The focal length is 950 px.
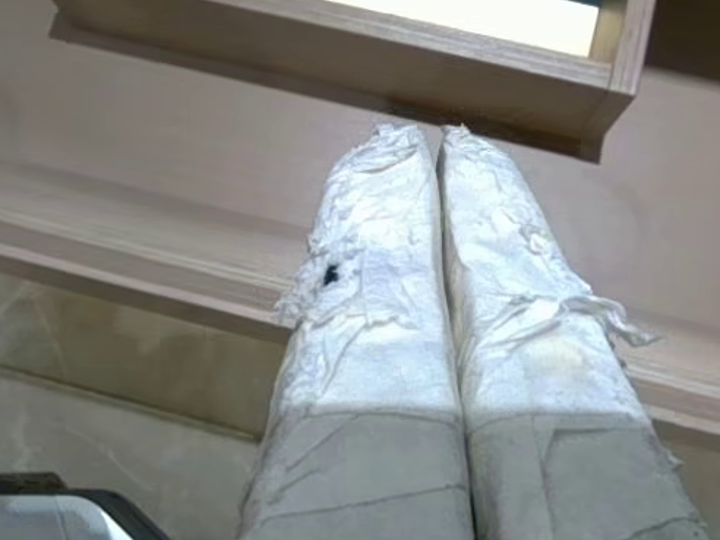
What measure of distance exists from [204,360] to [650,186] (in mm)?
457

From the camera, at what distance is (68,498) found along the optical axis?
0.701 meters

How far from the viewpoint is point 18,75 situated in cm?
72.7

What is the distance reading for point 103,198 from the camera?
0.716 meters

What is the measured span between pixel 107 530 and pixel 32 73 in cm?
34.9

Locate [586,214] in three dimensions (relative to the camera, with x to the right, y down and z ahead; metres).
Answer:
(0.170, -0.043, 0.721)

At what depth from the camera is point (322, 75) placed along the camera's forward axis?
706 millimetres

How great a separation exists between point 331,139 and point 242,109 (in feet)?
0.239

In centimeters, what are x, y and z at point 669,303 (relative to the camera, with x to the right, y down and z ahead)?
(22.9, 2.5, 71.3)

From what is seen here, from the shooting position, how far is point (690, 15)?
0.744 m

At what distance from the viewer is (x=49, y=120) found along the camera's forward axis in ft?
2.373

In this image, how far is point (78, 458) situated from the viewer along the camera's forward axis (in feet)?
3.033

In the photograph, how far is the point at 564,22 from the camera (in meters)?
0.769

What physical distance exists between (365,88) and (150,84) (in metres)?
0.167

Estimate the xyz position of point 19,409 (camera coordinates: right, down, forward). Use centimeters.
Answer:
(-33.3, 13.5, 93.2)

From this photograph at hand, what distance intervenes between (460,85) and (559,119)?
3.05 inches

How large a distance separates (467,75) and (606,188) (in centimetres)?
15.7

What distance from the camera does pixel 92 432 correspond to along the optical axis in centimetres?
92.8
